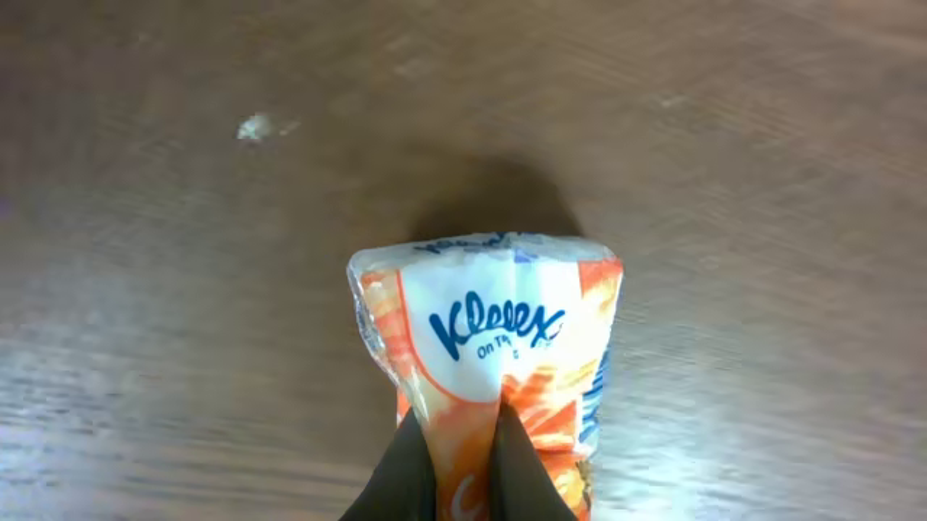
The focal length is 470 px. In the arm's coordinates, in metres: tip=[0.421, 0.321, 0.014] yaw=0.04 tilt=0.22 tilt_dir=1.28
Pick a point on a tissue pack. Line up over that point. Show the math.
Tissue pack: pixel (485, 326)
Where the gripper would land: (458, 431)
Gap right in the picture ~ 0.003 m
Gap up in the picture ~ 0.028 m
Picture right, in the arm's axes = (cos(yaw), sin(yaw)) = (cos(0.04), sin(0.04)) = (0.999, 0.040)
Picture up, in the arm's axes = (-sin(yaw), cos(yaw)) = (-0.040, 0.999)
Move = gap right * picture right + gap up * picture up = 0.003 * (0.999, 0.040) + 0.028 * (-0.040, 0.999) = (0.002, 0.028) m
Target = tip + move = (0.421, 0.321) + (0.002, 0.028) = (0.423, 0.349) m
Length of the move = sqrt(0.002**2 + 0.028**2) = 0.028 m
Lined up before the move (within 0.02 m)? 0.028 >= 0.02, so no
